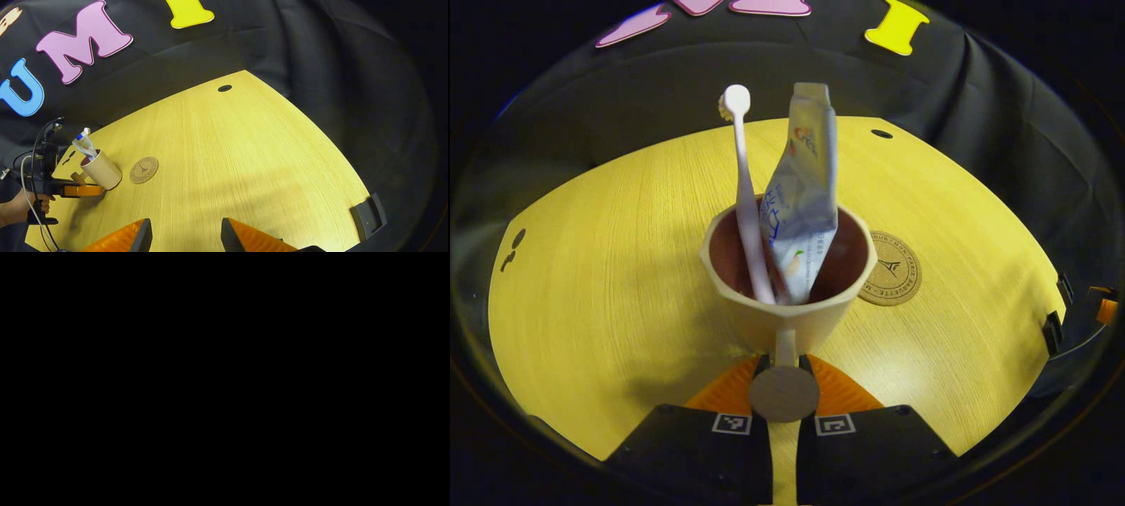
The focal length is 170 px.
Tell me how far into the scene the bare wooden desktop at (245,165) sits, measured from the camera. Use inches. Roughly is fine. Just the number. 11
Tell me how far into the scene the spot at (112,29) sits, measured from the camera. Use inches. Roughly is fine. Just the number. 17
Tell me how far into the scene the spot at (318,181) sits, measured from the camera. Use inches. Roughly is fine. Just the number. 9
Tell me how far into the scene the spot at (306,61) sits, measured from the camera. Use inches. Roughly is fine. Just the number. 21
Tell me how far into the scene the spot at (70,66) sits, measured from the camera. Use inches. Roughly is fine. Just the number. 17
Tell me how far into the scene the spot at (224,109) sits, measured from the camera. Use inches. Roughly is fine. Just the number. 19
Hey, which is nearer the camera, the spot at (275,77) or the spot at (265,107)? spot at (265,107)
